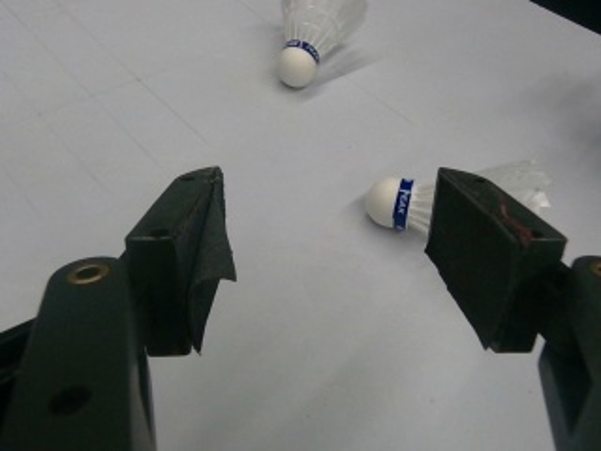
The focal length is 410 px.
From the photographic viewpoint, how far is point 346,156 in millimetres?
243

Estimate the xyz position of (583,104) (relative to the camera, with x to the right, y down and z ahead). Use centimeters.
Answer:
(22.7, -9.8, 32.1)

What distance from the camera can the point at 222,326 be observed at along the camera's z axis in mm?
170

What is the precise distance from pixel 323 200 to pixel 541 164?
15.9 cm

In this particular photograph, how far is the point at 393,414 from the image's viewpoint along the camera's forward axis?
158 mm

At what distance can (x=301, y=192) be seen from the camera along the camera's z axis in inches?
8.69

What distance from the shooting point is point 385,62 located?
1.033ft

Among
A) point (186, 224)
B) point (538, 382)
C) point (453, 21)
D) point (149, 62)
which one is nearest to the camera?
point (186, 224)

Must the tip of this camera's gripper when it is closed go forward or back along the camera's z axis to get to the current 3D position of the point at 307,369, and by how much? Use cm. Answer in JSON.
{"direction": "forward", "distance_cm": 5.7}

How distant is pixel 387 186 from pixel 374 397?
0.316 feet

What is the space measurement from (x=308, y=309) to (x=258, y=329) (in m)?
0.024

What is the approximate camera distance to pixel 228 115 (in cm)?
25.0

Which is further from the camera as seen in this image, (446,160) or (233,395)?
(446,160)

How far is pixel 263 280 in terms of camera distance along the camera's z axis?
185 millimetres

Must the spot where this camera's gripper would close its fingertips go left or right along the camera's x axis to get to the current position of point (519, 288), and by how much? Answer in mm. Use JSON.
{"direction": "right", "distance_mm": 36}

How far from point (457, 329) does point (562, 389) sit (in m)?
0.120

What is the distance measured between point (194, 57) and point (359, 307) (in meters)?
0.206

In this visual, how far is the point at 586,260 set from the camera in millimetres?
76

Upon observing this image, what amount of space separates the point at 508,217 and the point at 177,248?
67 millimetres

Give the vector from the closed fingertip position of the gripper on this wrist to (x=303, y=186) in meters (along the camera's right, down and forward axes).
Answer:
(-0.005, -0.017, 0.116)

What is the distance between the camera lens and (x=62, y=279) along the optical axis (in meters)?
0.072

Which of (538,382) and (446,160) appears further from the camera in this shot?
(446,160)

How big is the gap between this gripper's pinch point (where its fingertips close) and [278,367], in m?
0.084

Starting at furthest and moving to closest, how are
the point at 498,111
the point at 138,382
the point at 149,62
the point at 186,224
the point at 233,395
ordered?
the point at 498,111
the point at 149,62
the point at 233,395
the point at 186,224
the point at 138,382

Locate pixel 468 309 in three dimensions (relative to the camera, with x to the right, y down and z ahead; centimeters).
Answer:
(3.8, 1.9, 9.2)

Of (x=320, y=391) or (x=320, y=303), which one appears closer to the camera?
(x=320, y=391)

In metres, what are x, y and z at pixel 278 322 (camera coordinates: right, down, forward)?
(-0.009, 0.041, 0.174)
